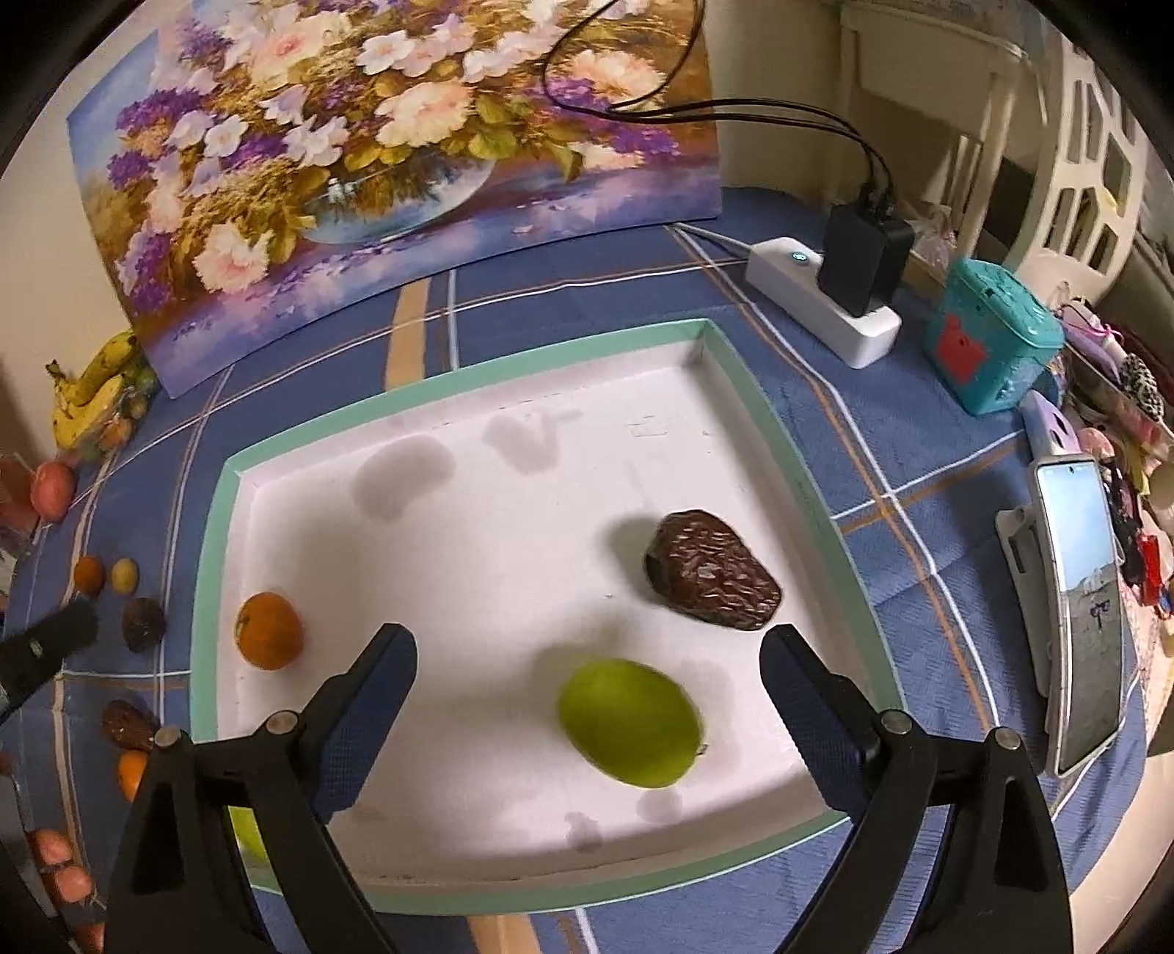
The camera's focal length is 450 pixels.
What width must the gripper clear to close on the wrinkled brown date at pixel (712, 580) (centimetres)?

3.5 cm.

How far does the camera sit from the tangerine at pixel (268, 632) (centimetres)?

15.6 cm.

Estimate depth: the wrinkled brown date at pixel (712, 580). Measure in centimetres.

15.1 cm.

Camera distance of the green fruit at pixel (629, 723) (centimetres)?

12.2 cm.

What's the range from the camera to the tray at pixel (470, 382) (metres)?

0.219 m.

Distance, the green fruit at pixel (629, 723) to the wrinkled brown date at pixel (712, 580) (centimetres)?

5.7 cm.

